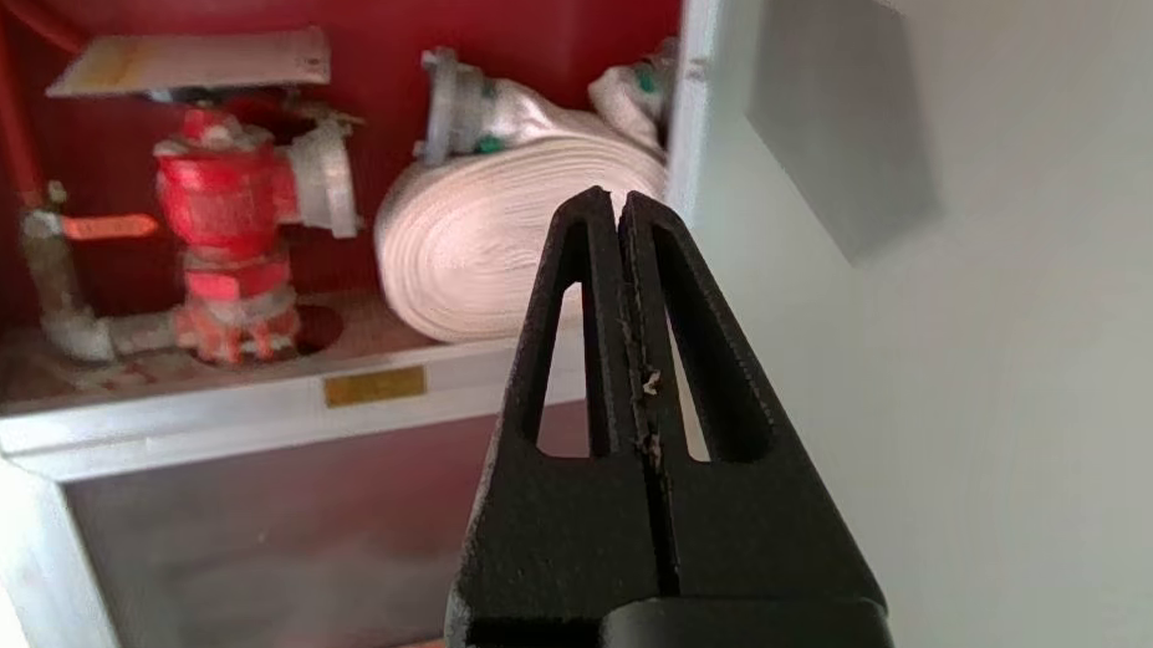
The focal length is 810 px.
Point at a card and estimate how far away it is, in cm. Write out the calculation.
Position in the image: (192, 64)
Edge pixels: (69, 68), (328, 56)
Size in the image = sqrt((328 - 69)^2 + (68 - 56)^2) = 259 px
Actual size ≈ 19.5 cm
Distance from the camera = focal length * actual size / size in the image = 810 * 19.5 / 259 = 61.0 cm
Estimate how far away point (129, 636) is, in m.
0.796
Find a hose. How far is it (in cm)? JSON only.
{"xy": [494, 233], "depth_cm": 71.7}
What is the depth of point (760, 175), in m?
0.602
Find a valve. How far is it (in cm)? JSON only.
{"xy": [228, 203], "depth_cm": 66.8}
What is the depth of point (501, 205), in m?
0.708
